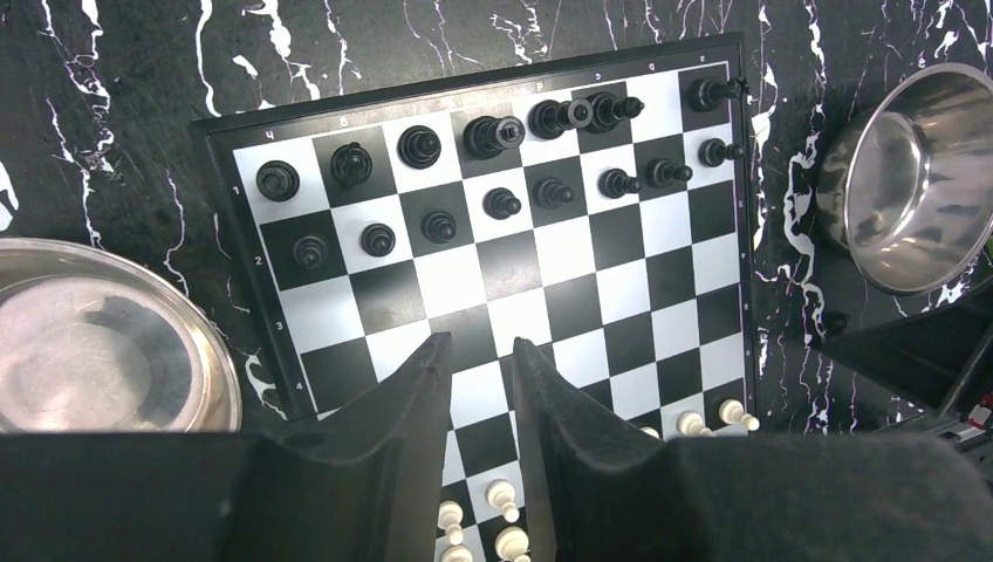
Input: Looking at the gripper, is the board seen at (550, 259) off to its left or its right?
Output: Right for the board seen at (550, 259).
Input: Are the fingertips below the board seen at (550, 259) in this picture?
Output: Yes.
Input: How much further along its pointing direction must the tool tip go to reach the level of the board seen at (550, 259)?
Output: Around 4.0in forward.
